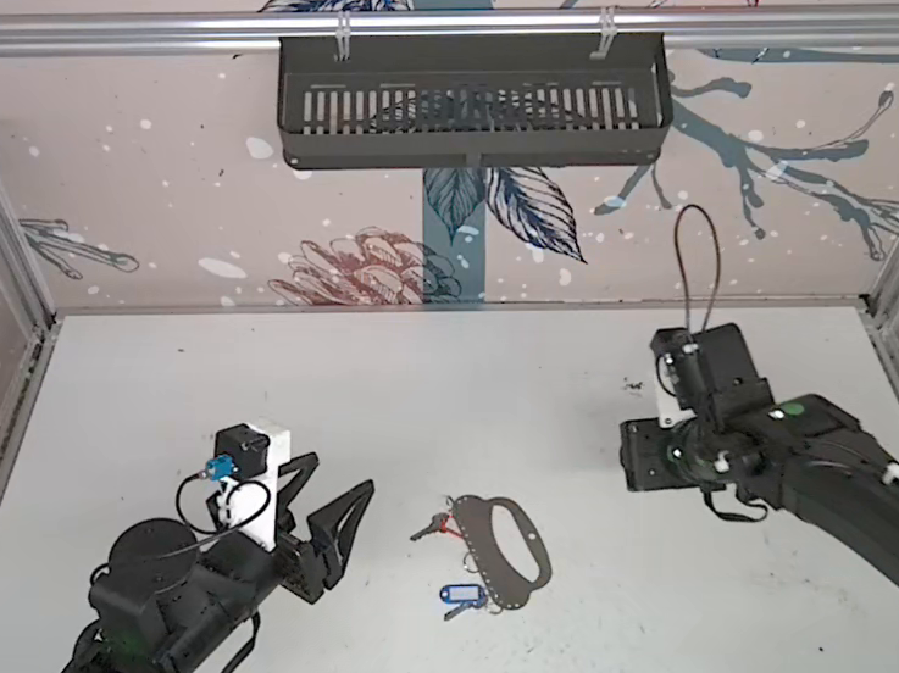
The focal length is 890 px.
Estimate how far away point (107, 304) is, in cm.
129.5
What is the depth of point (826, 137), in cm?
109.4
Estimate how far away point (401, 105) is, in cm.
109.8
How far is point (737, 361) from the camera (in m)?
0.703
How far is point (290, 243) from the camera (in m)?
1.225
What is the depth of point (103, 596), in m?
0.550
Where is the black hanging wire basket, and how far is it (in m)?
(412, 101), 1.107 m
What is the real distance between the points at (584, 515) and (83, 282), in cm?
77.1
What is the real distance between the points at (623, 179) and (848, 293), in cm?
40.2
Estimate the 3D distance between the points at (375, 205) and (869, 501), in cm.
77.3
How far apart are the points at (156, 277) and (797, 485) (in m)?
0.935
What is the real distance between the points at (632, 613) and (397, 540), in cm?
27.0
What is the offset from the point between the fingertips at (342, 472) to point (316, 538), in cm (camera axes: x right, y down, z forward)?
-1.3, 4.2, -7.2
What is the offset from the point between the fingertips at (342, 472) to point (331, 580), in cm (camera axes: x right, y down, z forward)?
-0.4, 7.8, -5.5
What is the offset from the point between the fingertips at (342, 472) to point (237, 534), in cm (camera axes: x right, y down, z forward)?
-7.2, 3.9, -7.4
